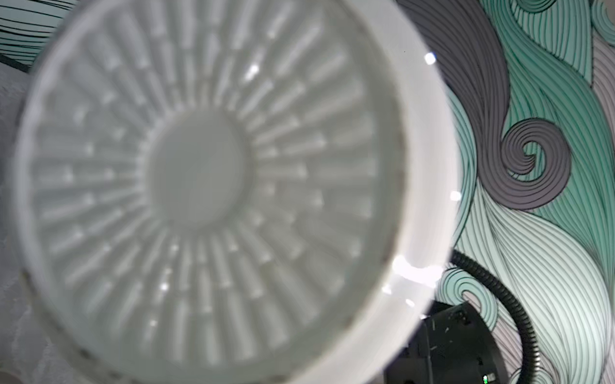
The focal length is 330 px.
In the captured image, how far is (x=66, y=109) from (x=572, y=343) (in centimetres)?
82.8

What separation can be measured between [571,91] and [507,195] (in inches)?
8.56

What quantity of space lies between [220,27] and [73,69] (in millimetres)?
28

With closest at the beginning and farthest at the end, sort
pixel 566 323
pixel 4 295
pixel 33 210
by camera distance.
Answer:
pixel 33 210
pixel 4 295
pixel 566 323

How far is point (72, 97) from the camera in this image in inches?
2.49

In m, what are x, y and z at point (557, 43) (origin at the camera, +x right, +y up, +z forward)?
(0.482, 0.264, 0.645)

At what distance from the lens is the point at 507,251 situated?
630 mm

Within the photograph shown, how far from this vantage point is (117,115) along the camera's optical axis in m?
0.064

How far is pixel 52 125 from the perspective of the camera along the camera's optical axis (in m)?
0.063

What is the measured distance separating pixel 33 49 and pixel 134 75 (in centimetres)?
64.5

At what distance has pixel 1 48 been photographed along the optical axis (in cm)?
51.0

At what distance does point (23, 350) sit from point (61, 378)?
0.047 metres

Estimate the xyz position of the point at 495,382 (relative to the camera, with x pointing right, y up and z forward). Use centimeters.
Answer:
(12.5, -11.8, 20.3)

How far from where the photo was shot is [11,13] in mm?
480

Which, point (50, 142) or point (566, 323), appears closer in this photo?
point (50, 142)

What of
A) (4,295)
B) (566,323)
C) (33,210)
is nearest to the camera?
(33,210)

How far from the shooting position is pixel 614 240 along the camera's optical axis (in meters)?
0.602

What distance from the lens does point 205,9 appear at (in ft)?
0.204

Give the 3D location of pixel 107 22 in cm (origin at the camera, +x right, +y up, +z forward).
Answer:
(-3.6, 2.8, 6.3)

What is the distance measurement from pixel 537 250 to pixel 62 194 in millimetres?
756

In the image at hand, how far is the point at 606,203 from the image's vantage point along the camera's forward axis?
2.000ft

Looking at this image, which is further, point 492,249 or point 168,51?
point 492,249

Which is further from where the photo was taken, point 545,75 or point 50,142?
point 545,75
